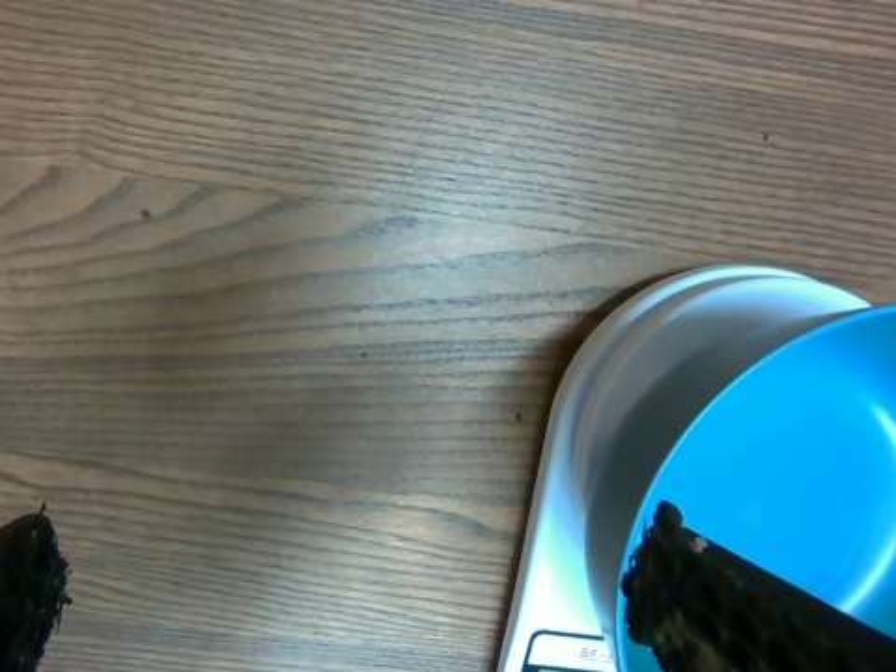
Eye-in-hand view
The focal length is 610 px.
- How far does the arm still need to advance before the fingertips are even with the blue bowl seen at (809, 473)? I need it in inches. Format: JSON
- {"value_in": 4.5}
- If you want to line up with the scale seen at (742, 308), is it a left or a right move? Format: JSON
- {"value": "right"}
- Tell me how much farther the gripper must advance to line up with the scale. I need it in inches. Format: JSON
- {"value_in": 4.5}
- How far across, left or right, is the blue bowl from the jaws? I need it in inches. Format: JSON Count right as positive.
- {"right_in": 6.8}
